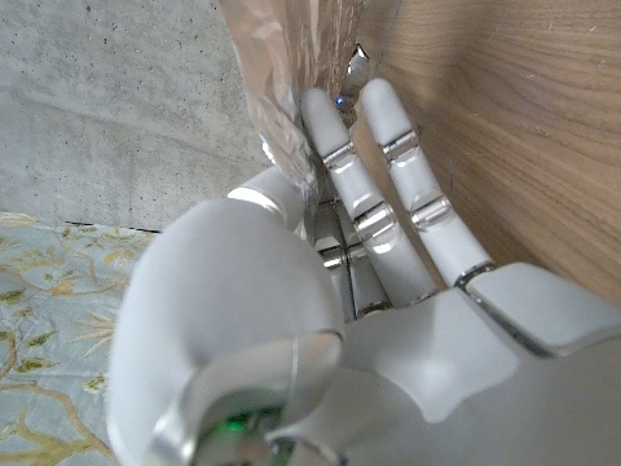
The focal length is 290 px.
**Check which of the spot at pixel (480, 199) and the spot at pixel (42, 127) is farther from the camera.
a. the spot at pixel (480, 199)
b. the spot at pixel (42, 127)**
b.

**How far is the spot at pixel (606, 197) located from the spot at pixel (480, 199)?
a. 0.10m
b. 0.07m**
a.

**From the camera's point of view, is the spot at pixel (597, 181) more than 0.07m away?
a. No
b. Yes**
b.

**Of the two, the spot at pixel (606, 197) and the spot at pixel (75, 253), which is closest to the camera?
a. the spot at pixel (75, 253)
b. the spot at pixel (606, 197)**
b.

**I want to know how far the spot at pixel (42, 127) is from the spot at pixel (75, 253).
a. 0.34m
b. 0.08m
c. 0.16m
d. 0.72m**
a.

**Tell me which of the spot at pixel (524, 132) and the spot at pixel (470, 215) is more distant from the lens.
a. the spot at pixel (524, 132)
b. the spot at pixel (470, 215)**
b.

